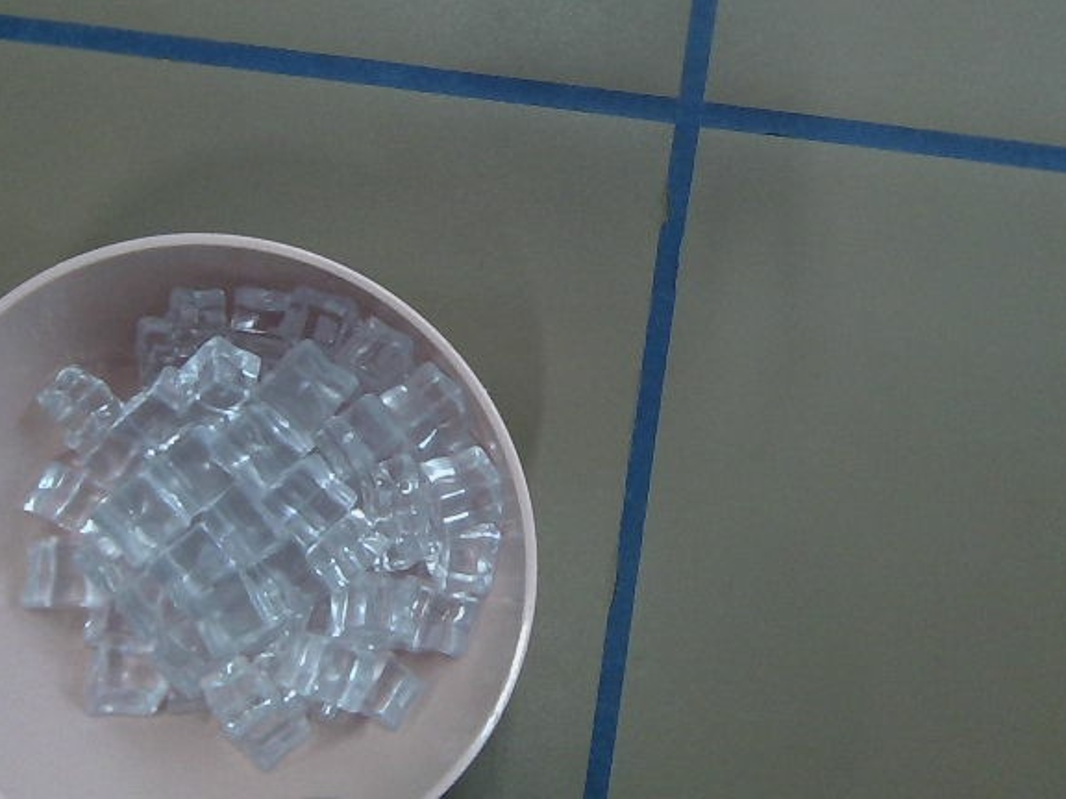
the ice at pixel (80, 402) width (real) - 3 cm
